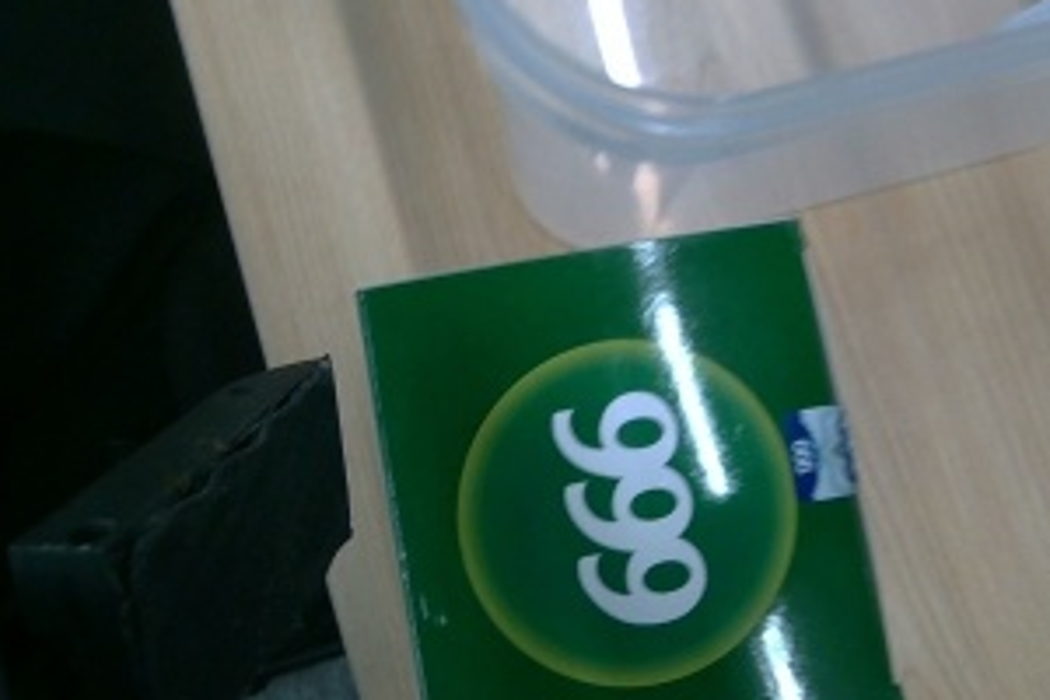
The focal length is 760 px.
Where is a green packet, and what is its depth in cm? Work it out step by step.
Location: (649, 621)
Edges: (401, 548), (853, 472)
Size in pixels = sqrt((853 - 401)^2 + (548 - 472)^2) = 458 px
Actual size: about 7.4 cm
Distance = focal length * actual size / size in pixels = 760 * 7.4 / 458 = 12.3 cm
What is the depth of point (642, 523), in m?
0.121
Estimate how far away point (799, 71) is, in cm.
21.8
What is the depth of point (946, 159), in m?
0.219
